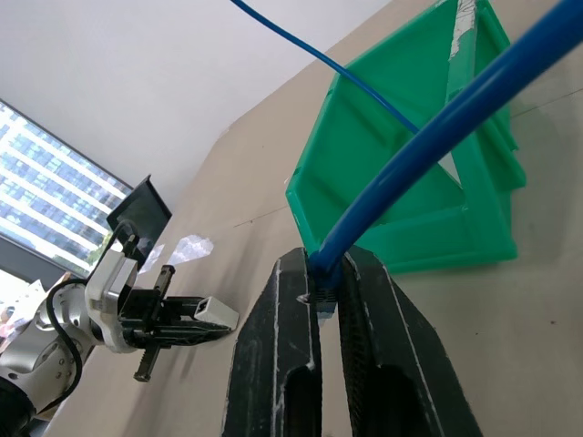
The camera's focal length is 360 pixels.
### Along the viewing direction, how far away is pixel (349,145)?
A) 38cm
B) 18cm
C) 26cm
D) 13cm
C)

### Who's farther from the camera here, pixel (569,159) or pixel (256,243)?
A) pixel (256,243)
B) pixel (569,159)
A)

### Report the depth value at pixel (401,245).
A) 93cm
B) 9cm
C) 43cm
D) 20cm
D)

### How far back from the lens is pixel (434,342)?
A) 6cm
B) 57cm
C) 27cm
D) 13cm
A)

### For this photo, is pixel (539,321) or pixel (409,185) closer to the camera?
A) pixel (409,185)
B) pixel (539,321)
A)

